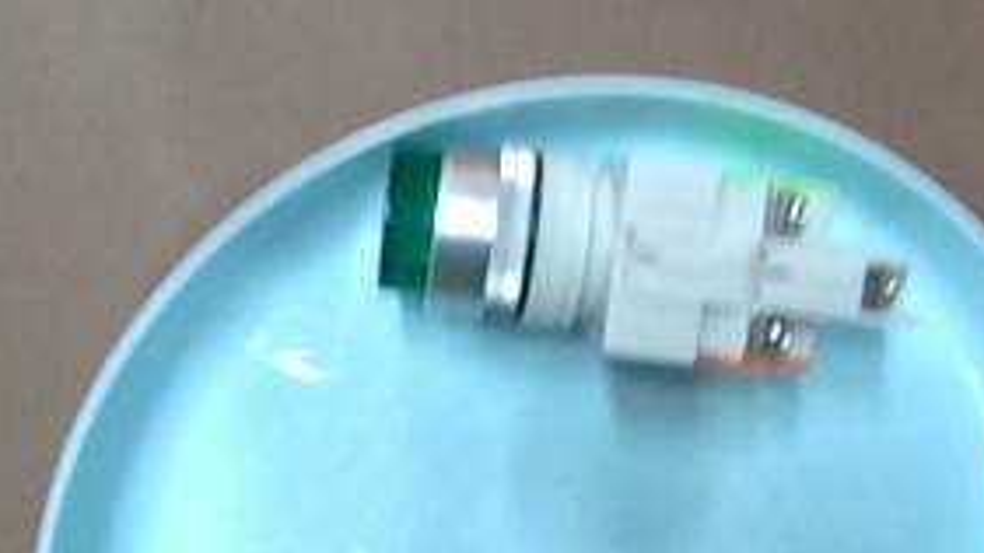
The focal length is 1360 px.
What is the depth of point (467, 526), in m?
0.238
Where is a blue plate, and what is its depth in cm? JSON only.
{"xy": [337, 495], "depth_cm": 23.3}
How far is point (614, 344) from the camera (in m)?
0.204
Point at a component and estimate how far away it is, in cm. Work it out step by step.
Location: (702, 267)
Edges: (383, 230), (901, 287)
Size in the image = sqrt((901 - 383)**2 + (287 - 230)**2) = 521 px
Actual size ~ 8.0 cm
Depth = focal length * actual size / size in the image = 1360 * 8.0 / 521 = 20.9 cm
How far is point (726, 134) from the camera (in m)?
0.222
